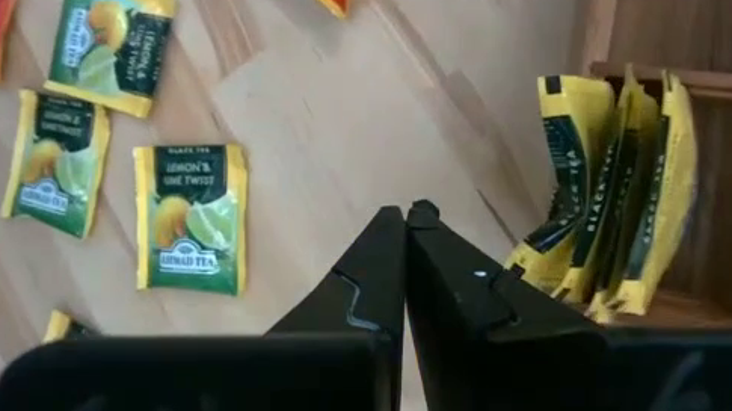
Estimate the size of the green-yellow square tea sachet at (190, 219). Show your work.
True size ≈ 7.2 cm
Endpoints: (190, 147), (190, 287)
Size in pixels = 287 − 147 = 140 px
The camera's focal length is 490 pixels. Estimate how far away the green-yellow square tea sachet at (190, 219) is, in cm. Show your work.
Distance = focal length × true size ÷ size in pixels = 490 × 7.2 ÷ 140 = 25.2 cm
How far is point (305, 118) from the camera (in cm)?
23.8
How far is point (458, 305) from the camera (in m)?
0.067
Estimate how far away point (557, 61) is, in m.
0.205
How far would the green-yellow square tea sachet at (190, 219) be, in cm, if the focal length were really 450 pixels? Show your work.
Distance = focal length × true size ÷ size in pixels = 450 × 7.2 ÷ 140 = 23.1 cm
